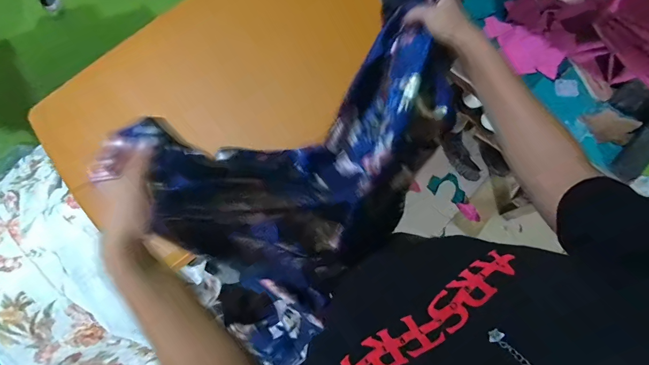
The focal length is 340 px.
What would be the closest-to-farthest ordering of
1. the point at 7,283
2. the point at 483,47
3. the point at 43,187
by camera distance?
the point at 483,47, the point at 7,283, the point at 43,187

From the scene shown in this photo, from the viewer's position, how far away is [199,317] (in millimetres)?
365

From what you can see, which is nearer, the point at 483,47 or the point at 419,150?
the point at 483,47

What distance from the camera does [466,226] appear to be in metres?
1.331

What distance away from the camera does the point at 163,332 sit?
335 mm

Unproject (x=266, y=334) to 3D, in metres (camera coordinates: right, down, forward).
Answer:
(-0.189, 0.498, 1.119)

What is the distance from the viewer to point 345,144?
58.8 centimetres

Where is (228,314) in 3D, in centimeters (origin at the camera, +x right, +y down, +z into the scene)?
(-30.1, 41.7, 108.2)

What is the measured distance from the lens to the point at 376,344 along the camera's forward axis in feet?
0.777

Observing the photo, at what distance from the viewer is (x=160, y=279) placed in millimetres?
353

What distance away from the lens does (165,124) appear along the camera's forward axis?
16.11 inches

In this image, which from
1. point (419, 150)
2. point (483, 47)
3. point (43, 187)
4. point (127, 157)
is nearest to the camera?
point (127, 157)

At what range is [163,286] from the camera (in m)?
0.353

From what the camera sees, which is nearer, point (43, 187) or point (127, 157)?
point (127, 157)

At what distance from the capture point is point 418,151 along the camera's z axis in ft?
1.635

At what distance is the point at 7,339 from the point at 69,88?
1.645 ft

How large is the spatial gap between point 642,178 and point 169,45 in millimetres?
1499

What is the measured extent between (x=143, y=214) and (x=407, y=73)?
34.7cm

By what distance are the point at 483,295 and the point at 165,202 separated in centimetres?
31.7

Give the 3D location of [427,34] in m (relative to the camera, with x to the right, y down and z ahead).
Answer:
(0.133, -0.190, 0.431)

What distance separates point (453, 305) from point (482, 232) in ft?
3.931

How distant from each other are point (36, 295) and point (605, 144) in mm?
1235

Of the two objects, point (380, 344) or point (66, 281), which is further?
point (66, 281)
